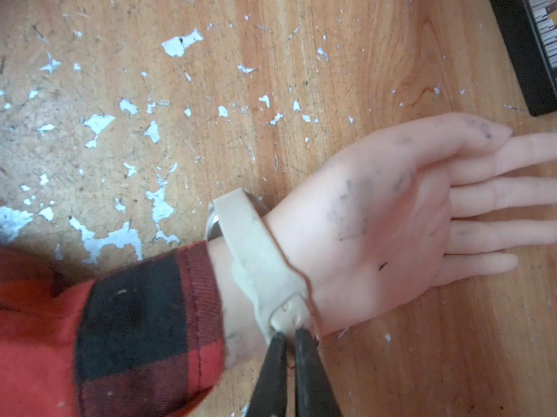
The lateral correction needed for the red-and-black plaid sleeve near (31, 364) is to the left.
